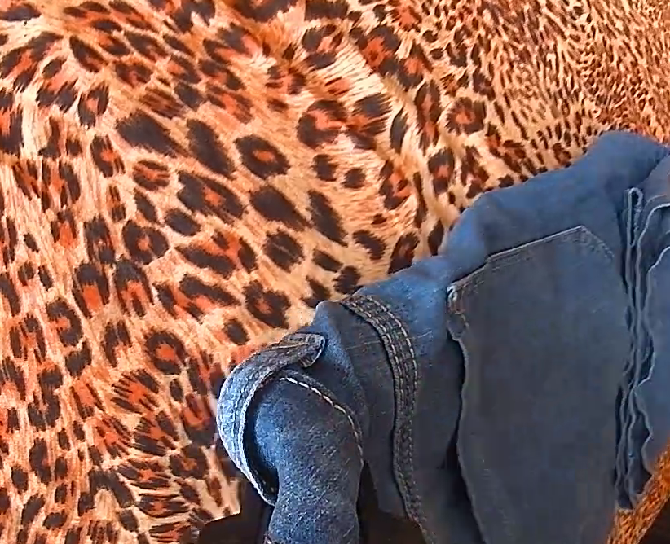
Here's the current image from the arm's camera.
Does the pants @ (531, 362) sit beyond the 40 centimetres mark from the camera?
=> No.
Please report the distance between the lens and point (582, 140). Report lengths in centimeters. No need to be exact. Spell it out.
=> Twenty-nine centimetres.
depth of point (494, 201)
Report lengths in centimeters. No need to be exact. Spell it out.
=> Twenty-one centimetres.
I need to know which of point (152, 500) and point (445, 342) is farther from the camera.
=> Point (445, 342).
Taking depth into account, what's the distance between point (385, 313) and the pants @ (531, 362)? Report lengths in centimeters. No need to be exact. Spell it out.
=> Eight centimetres.
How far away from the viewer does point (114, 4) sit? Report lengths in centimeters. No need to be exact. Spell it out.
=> Fifteen centimetres.
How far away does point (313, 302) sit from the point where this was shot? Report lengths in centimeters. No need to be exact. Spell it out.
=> Eighteen centimetres.
